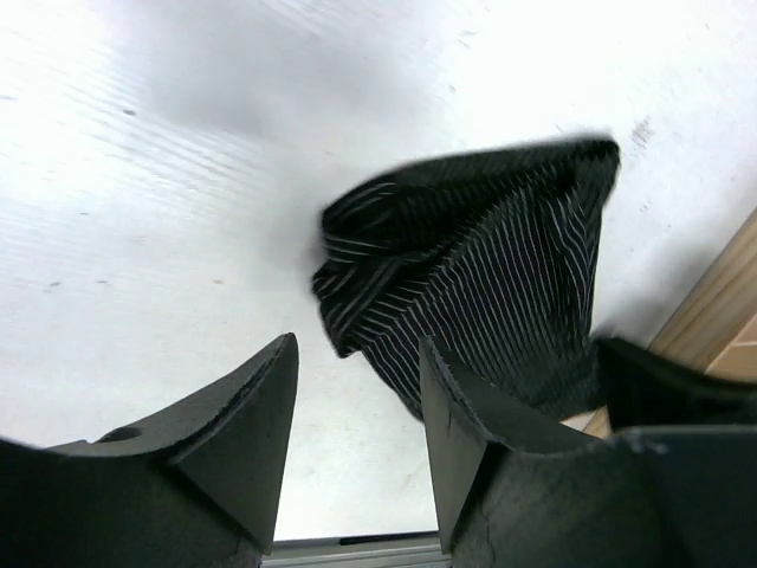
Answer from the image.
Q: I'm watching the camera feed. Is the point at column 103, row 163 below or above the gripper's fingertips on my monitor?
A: In the image, the point at column 103, row 163 is above the gripper's fingertips.
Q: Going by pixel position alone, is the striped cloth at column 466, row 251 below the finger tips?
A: No.
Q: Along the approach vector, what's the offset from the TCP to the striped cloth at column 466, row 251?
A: Still 4.1 in.
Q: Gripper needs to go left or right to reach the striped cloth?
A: My answer: right.
